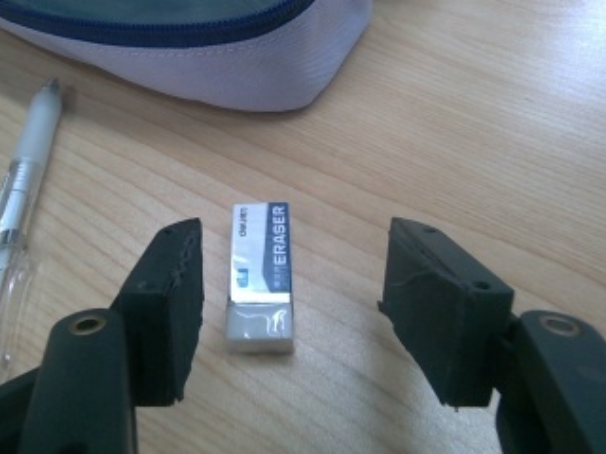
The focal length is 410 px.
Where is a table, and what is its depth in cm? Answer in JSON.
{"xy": [523, 142], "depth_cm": 14.7}
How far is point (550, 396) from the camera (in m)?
0.054
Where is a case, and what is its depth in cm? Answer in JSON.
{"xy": [239, 57], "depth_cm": 13.6}
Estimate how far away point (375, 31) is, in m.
0.192
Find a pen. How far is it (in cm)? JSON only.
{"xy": [10, 235], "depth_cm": 13.1}
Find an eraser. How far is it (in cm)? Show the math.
Pixel: (262, 277)
Endpoints: (259, 203), (259, 350)
Apparent span = 350 − 203 = 147 px
True span ≈ 4.3 cm
Depth = focal length × true span ÷ apparent span = 410 × 4.3 ÷ 147 = 12.0 cm
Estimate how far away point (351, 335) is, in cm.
11.3
